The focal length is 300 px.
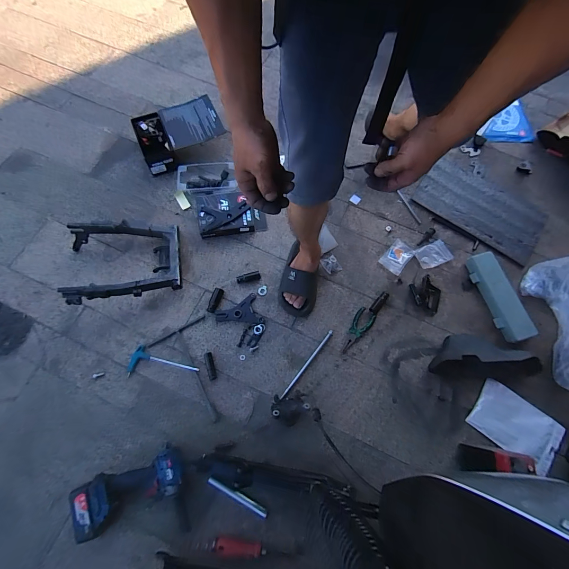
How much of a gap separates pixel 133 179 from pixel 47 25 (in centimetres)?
86.7

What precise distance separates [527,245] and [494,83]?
34.76 inches

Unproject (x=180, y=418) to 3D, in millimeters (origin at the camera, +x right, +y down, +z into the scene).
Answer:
(-279, 359, 809)

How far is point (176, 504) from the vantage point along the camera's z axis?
2.435 ft

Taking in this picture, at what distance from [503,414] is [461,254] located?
0.489 meters

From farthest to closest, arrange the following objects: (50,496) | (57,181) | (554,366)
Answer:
1. (57,181)
2. (554,366)
3. (50,496)

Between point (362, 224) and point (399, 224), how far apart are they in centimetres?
12.8

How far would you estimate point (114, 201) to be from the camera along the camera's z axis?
40.26 inches

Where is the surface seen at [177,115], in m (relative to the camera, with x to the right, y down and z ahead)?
(-0.365, -0.577, 1.033)

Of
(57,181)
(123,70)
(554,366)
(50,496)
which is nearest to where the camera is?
(50,496)

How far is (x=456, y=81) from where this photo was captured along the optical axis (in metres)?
0.544

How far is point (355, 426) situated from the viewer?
2.693 ft

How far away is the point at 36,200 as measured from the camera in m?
0.977

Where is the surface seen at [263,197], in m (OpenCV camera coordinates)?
(-0.032, -0.129, 0.446)

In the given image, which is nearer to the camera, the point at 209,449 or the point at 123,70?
the point at 209,449

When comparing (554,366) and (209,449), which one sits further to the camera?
(554,366)

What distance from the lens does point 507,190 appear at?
1.114 m

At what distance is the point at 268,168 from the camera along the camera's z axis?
416mm

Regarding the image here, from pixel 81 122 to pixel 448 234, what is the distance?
1.372 m

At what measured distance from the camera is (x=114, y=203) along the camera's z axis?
1.019m

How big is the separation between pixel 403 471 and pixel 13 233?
1.324 meters

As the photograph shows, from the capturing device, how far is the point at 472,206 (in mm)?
1071
